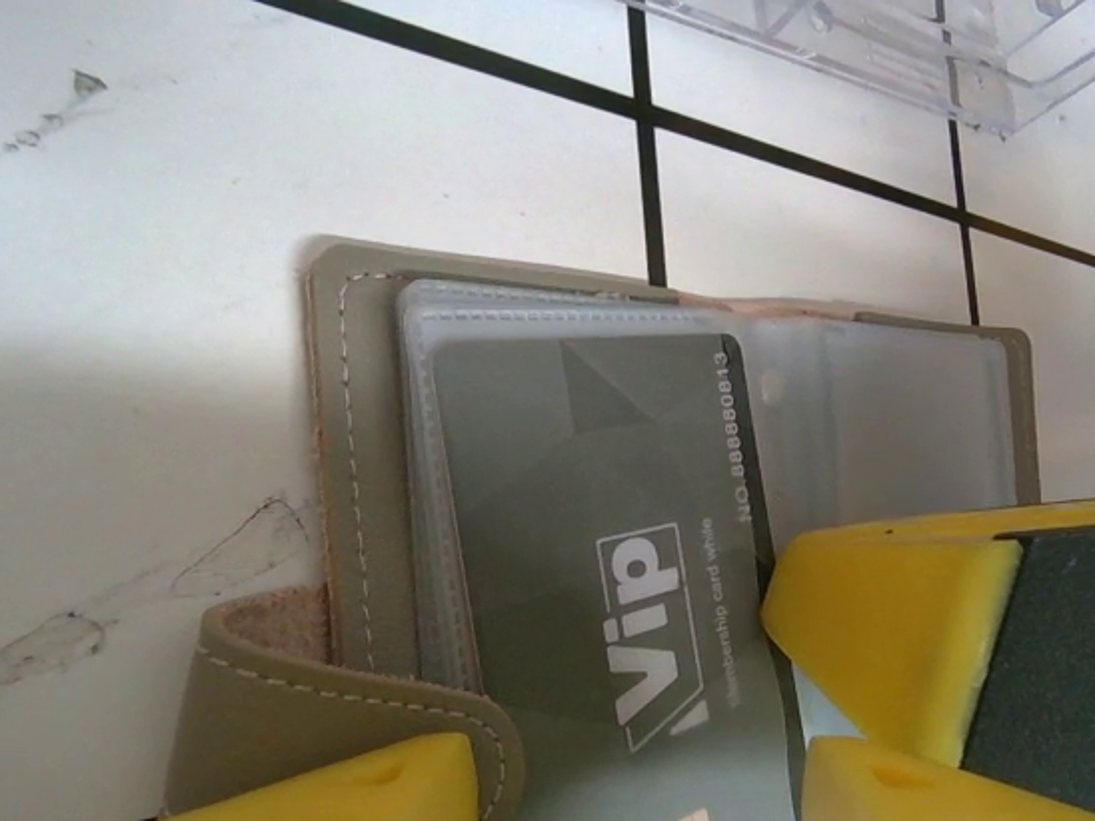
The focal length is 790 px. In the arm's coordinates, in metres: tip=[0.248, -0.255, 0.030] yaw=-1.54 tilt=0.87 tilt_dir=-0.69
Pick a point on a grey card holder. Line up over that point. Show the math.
Grey card holder: at (348, 420)
Going straight down, the gripper lands at: (584, 757)
Gap right in the picture ~ -0.031 m
Gap up in the picture ~ 0.042 m
Picture right, in the arm's axes = (cos(yaw), sin(yaw)) = (cos(-1.54), sin(-1.54)) = (0.031, -1.000)
Picture up, in the arm's axes = (-sin(yaw), cos(yaw)) = (1.000, 0.031)
Move = gap right * picture right + gap up * picture up = -0.031 * (0.031, -1.000) + 0.042 * (1.000, 0.031) = (0.041, 0.032) m
New position = tip + move = (0.248, -0.255) + (0.041, 0.032) = (0.289, -0.223) m
Distance to move = sqrt(0.041**2 + 0.032**2) = 0.052 m
Lined up before the move (within 0.02 m)? 0.052 >= 0.02, so no
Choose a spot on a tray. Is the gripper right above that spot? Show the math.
Tray: at (892, 40)
Going straight down, the gripper lands at: (584, 757)
Gap right in the picture ~ 0.087 m
Gap up in the picture ~ 0.148 m
Picture right, in the arm's axes = (cos(yaw), sin(yaw)) = (cos(-1.54), sin(-1.54)) = (0.031, -1.000)
Picture up, in the arm's axes = (-sin(yaw), cos(yaw)) = (1.000, 0.031)
Move = gap right * picture right + gap up * picture up = 0.087 * (0.031, -1.000) + 0.148 * (1.000, 0.031) = (0.151, -0.082) m
New position = tip + move = (0.248, -0.255) + (0.151, -0.082) = (0.399, -0.337) m
Distance to move = sqrt(0.151**2 + (-0.082)**2) = 0.172 m
Lined up (within 0.02 m)? 0.172 >= 0.02, so no
